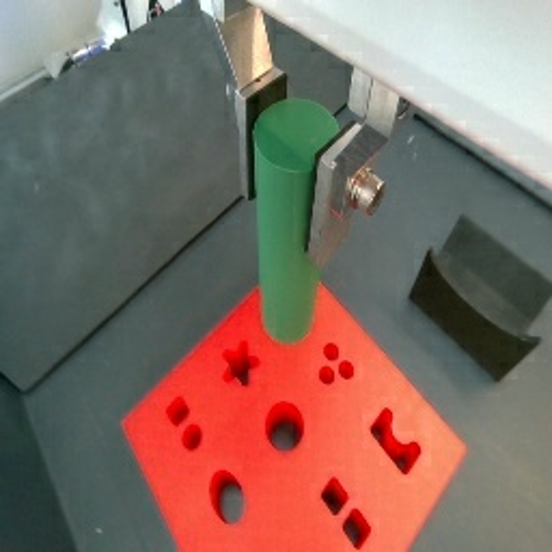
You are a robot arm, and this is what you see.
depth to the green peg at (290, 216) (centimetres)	13.7
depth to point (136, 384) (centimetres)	39.4
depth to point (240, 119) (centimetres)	13.5
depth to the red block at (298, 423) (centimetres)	33.9
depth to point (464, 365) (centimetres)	38.4
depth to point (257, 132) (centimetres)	13.1
